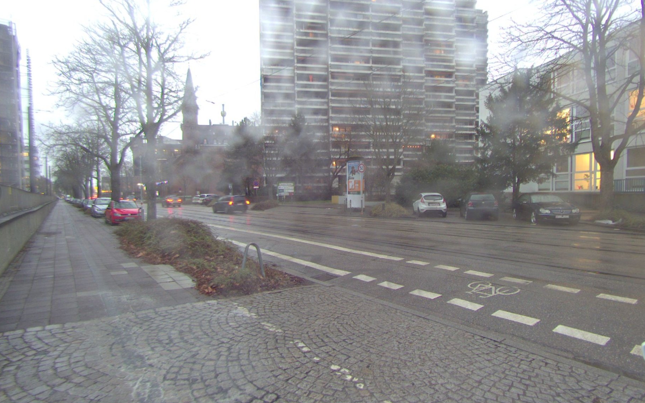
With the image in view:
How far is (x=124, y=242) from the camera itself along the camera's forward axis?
10.7 metres

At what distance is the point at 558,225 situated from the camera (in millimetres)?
14372

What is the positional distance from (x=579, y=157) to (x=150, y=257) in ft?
106

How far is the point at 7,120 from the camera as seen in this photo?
5597 centimetres

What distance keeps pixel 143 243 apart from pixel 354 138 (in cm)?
1724

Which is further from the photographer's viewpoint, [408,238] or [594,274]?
[408,238]

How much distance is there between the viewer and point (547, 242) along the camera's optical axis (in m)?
9.57

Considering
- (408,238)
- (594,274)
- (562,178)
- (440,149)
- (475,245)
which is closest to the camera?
(594,274)

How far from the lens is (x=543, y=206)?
50.7ft

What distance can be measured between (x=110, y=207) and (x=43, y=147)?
25.3ft

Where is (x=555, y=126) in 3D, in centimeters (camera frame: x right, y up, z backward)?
(1405, 432, -2102)

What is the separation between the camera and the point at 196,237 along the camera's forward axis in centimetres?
916

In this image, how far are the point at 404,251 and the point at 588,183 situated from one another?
83.4 feet

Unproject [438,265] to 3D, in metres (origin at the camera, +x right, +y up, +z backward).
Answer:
(2.42, -1.28, -7.24)

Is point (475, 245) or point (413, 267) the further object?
point (475, 245)

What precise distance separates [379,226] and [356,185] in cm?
1366

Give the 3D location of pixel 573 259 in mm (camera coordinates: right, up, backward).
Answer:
(5168, -1155, -7161)

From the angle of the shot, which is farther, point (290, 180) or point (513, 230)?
point (290, 180)

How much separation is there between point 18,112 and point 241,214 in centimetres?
6737

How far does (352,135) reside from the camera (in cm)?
2419

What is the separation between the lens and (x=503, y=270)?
21.8 ft

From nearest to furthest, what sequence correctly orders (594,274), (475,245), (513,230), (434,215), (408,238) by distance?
1. (594,274)
2. (475,245)
3. (408,238)
4. (513,230)
5. (434,215)

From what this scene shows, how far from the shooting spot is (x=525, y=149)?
2367cm
